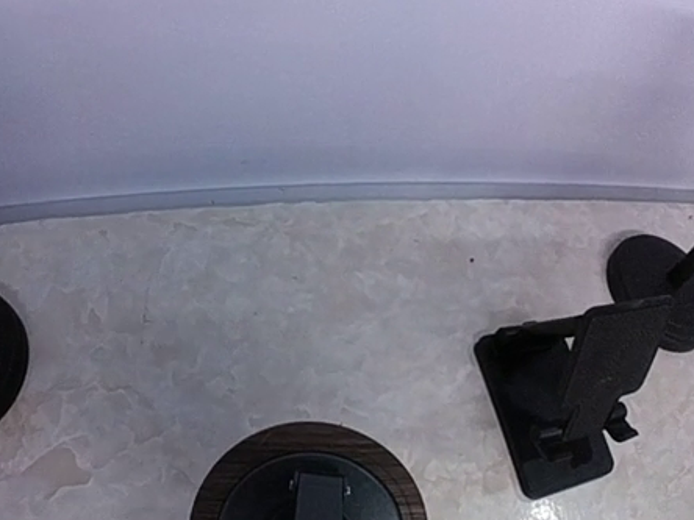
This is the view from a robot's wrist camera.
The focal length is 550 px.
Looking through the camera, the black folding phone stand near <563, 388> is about 0.270 m away.
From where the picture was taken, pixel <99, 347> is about 0.322 m away.
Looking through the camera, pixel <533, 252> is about 0.427 m away.
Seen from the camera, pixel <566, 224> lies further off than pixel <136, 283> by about 0.101 m.
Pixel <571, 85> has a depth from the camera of 0.401 m.
